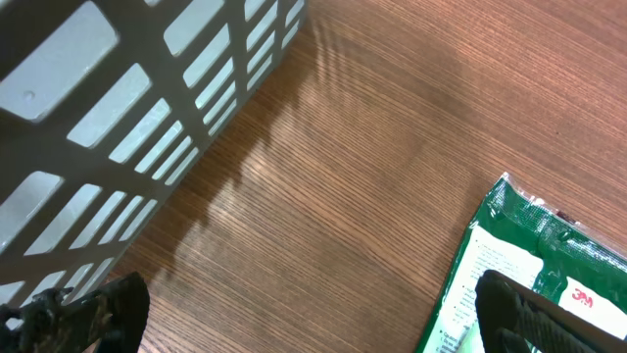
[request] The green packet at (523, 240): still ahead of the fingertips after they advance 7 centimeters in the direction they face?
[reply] Yep
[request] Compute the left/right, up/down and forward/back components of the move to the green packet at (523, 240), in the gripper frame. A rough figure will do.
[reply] The gripper should go 15 centimeters right, 7 centimeters down and 12 centimeters forward.
